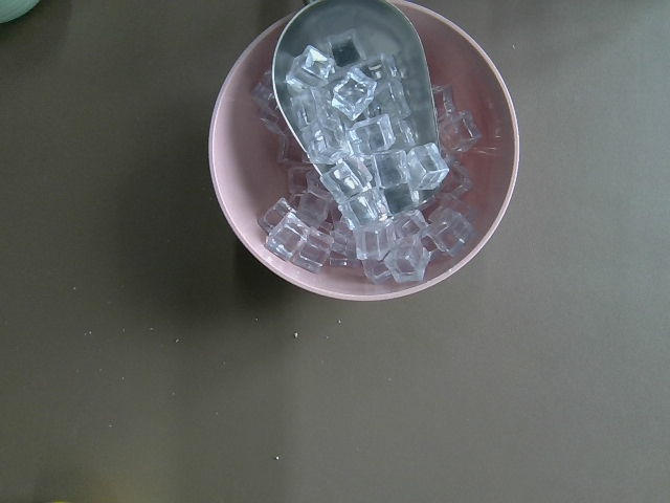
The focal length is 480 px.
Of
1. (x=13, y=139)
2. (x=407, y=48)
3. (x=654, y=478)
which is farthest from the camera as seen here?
(x=13, y=139)

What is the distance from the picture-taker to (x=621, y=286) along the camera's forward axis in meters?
0.397

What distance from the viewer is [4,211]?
41.0 centimetres

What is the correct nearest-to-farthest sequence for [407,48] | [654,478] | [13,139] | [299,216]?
[407,48] < [299,216] < [654,478] < [13,139]

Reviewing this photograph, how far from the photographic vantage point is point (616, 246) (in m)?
0.399

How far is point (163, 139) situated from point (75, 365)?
20.1cm

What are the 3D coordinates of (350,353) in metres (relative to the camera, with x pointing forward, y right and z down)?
(0.396, 0.011, 0.085)

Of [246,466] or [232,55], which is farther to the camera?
[232,55]

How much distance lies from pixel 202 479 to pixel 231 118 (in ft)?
0.932

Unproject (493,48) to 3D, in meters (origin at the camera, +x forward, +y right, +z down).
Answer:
(0.413, 0.134, -0.172)

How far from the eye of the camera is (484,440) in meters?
0.390

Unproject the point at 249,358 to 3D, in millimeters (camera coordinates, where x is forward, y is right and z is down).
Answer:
(398, -71, 89)

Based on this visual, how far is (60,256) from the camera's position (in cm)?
40.6

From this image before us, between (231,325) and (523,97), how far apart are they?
1.019ft

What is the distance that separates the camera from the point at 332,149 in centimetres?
31.8

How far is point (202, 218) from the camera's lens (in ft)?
1.335

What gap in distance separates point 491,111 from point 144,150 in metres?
0.281

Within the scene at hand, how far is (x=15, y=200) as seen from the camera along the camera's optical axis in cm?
41.0

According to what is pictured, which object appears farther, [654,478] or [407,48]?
[654,478]

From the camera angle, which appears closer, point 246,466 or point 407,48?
point 407,48

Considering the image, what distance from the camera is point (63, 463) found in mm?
394

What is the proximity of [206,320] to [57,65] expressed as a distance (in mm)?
257

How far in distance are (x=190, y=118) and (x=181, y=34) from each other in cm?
7.6
